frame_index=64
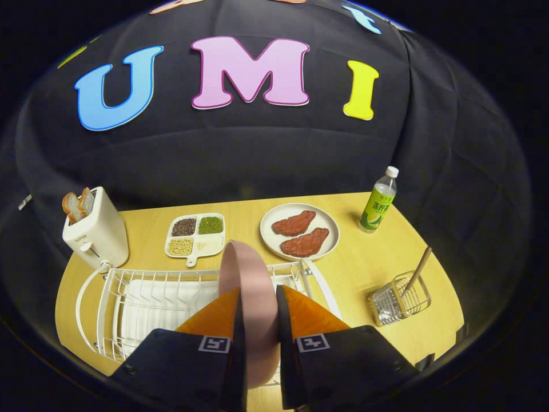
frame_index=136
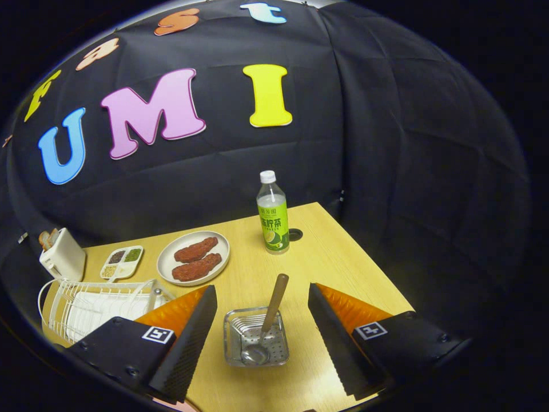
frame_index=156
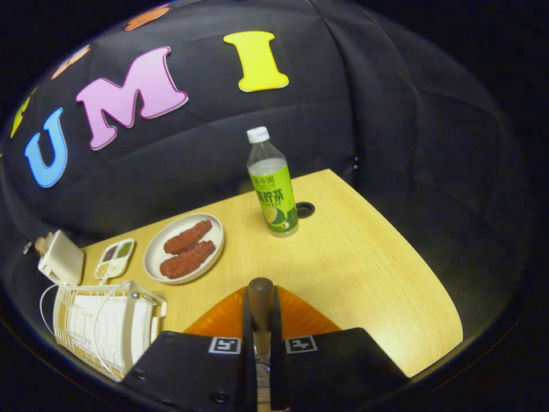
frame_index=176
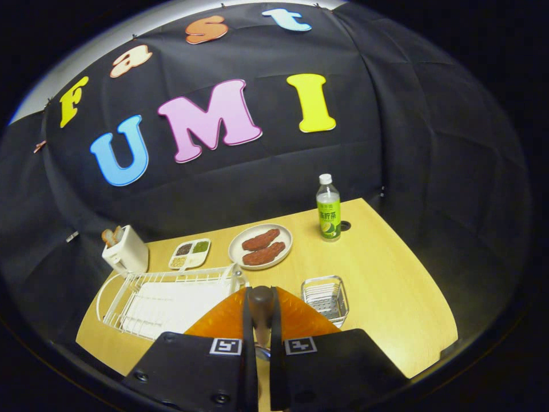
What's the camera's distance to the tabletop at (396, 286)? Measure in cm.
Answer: 30.4 centimeters
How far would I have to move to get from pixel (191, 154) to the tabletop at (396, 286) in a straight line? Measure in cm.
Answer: 79.0 centimeters
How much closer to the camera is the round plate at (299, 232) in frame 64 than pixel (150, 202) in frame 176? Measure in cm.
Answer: 24.0 centimeters
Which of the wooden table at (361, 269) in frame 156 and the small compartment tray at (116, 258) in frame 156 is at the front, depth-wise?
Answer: the wooden table
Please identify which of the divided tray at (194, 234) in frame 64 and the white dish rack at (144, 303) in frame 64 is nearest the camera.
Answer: the white dish rack
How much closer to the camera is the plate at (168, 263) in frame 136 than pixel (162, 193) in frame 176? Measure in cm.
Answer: 28.1 centimeters
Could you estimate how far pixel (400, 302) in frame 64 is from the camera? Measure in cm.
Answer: 21.5 centimeters
